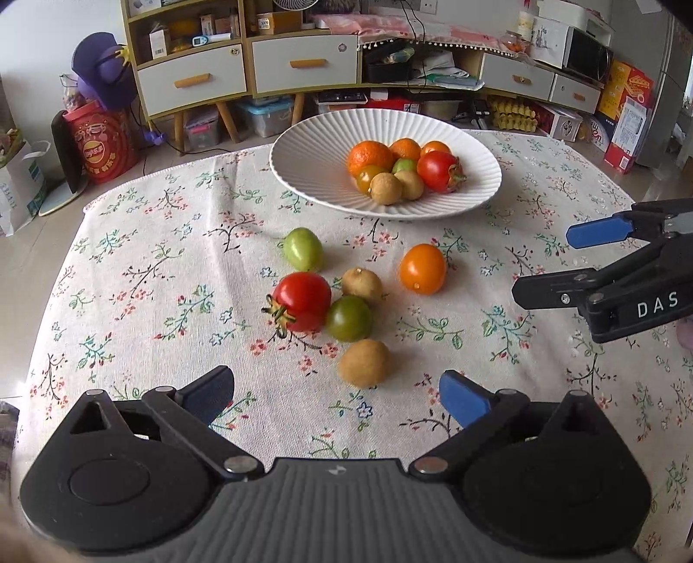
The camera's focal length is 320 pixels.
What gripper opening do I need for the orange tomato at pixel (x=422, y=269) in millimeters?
Approximately 32 millimetres
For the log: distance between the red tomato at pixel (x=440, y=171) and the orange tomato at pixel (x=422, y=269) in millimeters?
Approximately 91 millimetres
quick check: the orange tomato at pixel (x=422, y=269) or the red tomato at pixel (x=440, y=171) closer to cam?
The orange tomato
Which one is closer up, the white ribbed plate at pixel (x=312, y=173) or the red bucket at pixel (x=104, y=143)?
The white ribbed plate
